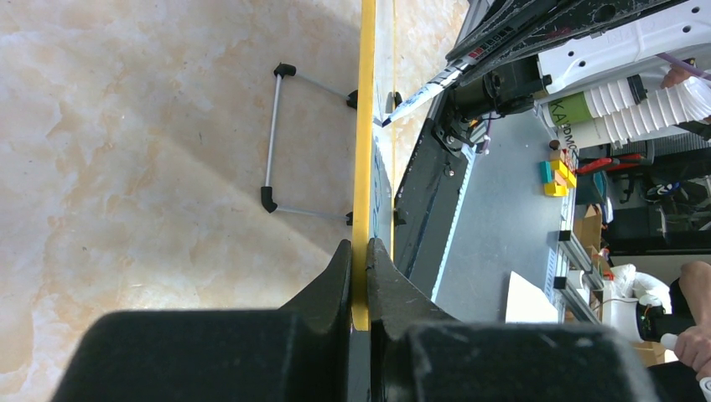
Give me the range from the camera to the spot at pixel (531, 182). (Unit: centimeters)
79.1 centimeters.
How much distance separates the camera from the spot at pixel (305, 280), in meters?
0.363 meters.
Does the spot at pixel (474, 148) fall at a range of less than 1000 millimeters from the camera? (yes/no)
Yes.
